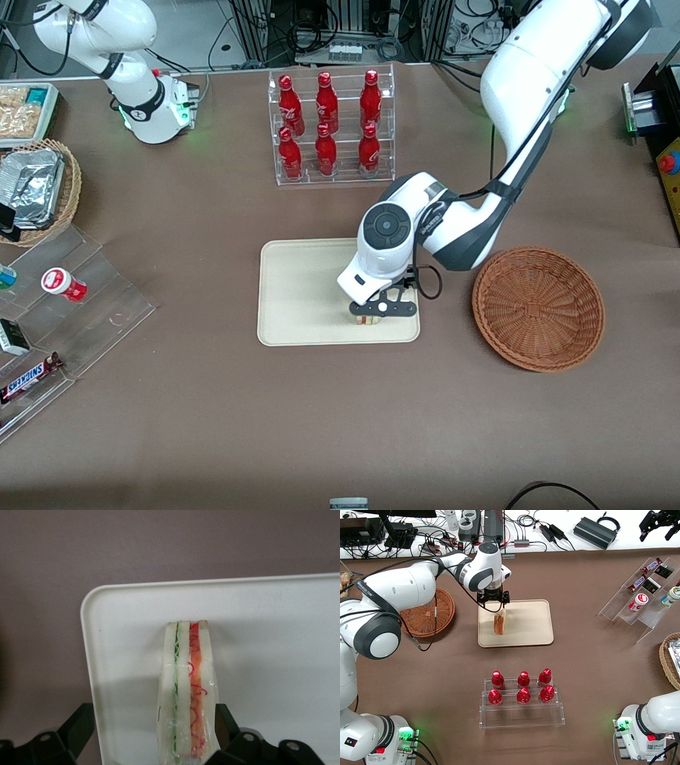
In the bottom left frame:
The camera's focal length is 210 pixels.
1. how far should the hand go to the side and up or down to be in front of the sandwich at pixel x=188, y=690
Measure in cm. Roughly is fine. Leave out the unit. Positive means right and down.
(3, 0)
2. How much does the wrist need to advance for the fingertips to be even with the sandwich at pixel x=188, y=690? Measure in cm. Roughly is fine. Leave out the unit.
2
